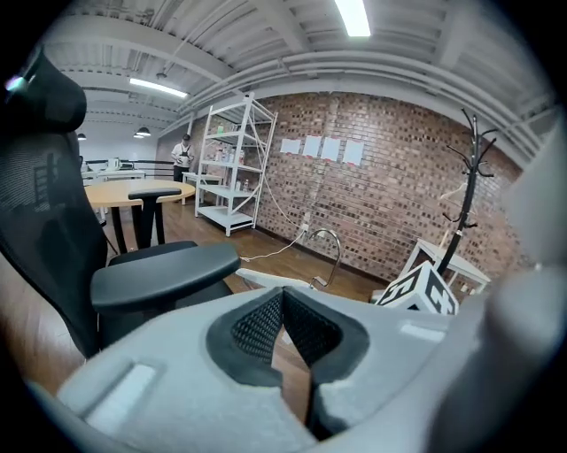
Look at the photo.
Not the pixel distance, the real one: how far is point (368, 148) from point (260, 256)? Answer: About 1.89 metres
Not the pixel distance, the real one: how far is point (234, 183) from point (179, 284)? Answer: About 1.70 metres
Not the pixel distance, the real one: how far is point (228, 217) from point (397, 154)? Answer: About 2.32 metres
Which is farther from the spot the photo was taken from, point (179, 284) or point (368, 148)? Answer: Point (368, 148)
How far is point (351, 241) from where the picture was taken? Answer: About 1.64 metres
